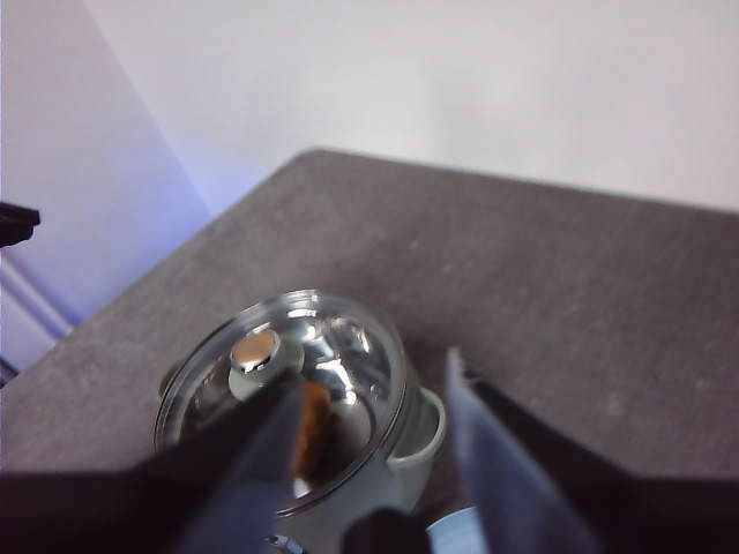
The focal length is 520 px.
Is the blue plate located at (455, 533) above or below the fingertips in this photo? Below.
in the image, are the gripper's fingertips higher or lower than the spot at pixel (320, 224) Lower.
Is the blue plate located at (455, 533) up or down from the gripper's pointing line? Down.
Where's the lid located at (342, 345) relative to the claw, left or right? Left.
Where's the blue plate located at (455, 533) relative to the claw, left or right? Right.
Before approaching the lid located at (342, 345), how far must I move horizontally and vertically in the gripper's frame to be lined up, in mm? Left: 38 mm and down: 200 mm.
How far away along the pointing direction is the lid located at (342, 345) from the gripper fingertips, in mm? 378 mm.
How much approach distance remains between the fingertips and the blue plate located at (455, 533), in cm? 23.1 cm.
